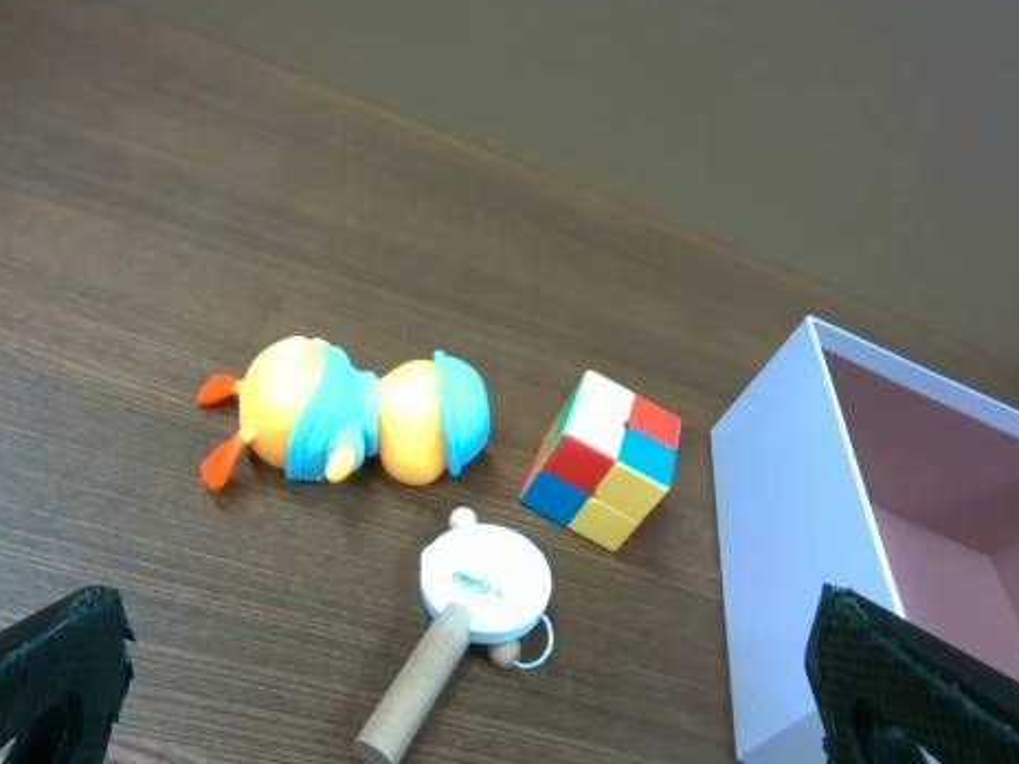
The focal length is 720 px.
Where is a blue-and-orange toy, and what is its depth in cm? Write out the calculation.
Position in the image: (326, 416)
Edge pixels: (240, 413), (488, 407)
Size in pixels = sqrt((488 - 240)^2 + (413 - 407)^2) = 248 px
Real size ≈ 9.8 cm
Depth = focal length * real size / size in pixels = 720 * 9.8 / 248 = 28.5 cm
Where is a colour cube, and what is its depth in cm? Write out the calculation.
Position in the image: (605, 464)
Edge pixels: (572, 528), (641, 398)
Size in pixels = sqrt((641 - 572)^2 + (528 - 398)^2) = 147 px
Real size ≈ 6.6 cm
Depth = focal length * real size / size in pixels = 720 * 6.6 / 147 = 32.3 cm
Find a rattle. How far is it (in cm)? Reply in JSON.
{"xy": [486, 578], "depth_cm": 27.0}
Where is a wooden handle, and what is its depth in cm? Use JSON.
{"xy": [389, 727], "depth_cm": 22.0}
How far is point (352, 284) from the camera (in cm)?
40.1
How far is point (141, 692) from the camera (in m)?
0.215
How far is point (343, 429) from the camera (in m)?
0.275
